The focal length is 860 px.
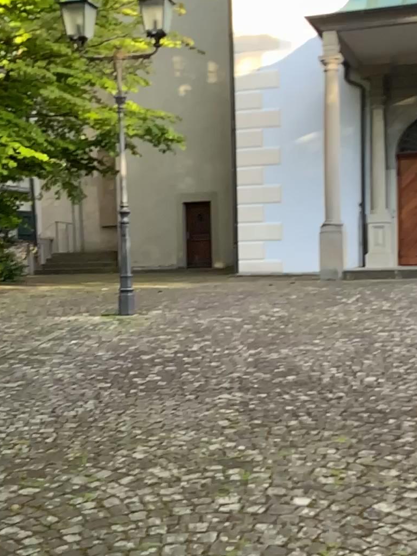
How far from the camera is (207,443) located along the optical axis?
14.6 feet

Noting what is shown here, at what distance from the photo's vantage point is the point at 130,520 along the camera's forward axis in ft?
11.1

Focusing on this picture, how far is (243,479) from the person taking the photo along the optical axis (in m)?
3.81

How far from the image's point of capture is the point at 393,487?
3.56 m

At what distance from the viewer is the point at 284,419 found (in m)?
4.89

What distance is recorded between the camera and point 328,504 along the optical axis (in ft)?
11.2

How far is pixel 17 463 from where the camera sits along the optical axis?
14.0 ft
